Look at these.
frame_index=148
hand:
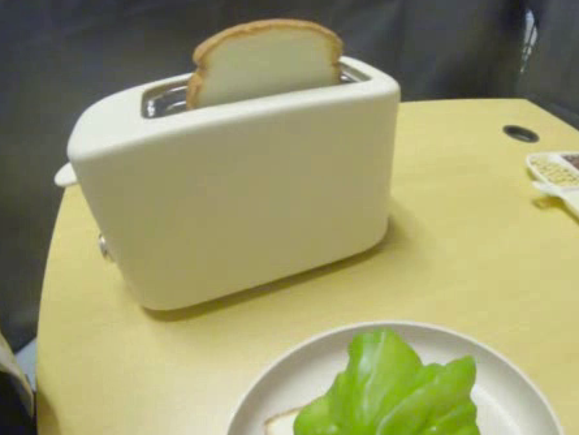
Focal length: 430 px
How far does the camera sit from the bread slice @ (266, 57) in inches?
~8.9 inches
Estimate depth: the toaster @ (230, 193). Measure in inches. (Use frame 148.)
~10.2 inches
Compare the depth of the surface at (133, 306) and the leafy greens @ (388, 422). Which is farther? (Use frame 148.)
the surface at (133, 306)
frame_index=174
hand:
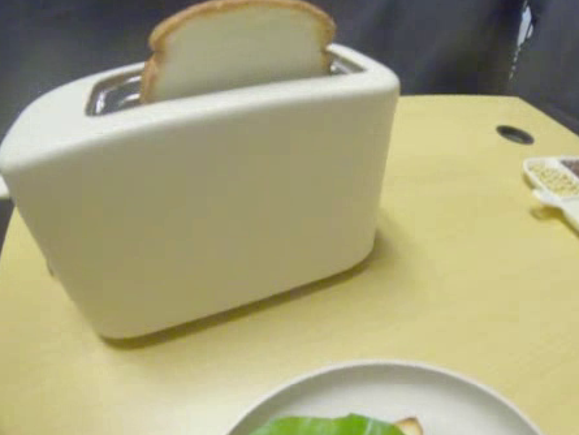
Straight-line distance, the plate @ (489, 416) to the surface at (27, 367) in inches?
~12.5 inches
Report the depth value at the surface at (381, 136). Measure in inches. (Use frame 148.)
~10.6 inches
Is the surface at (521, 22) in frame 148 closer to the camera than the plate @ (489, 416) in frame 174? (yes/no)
no
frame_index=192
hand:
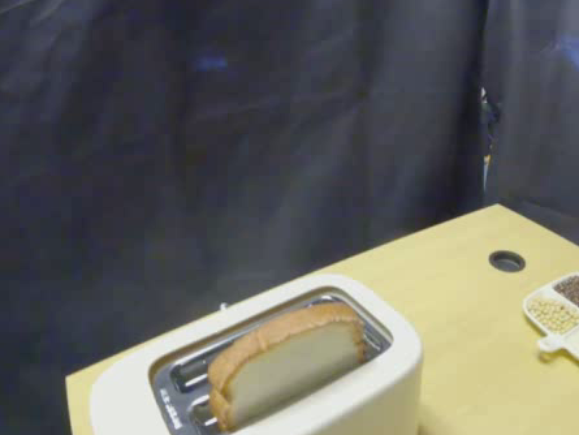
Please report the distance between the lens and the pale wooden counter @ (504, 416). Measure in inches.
~12.5 inches
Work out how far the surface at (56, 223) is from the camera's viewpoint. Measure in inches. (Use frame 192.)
~27.0 inches
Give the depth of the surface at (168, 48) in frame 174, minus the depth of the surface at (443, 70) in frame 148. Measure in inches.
-24.5 inches
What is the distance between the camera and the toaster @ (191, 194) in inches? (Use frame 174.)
~8.0 inches
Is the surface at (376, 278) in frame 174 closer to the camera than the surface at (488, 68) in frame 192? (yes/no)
yes
